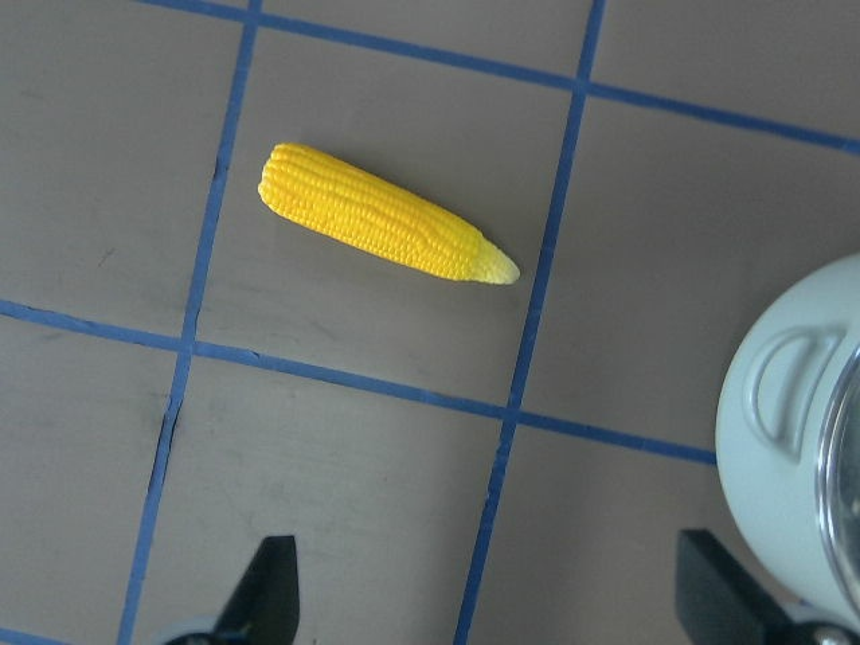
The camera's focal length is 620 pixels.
- If I'm looking into the lens and want the corn moved next to the lid, do I move it to my right or left?
- Left.
- With left and right reversed by mistake, which of the corn or the lid would be picked as 'the one on the right'?
- The corn.
- If a loop walks image rows from top to bottom, which of the lid or the corn does it hit last?
- The lid.
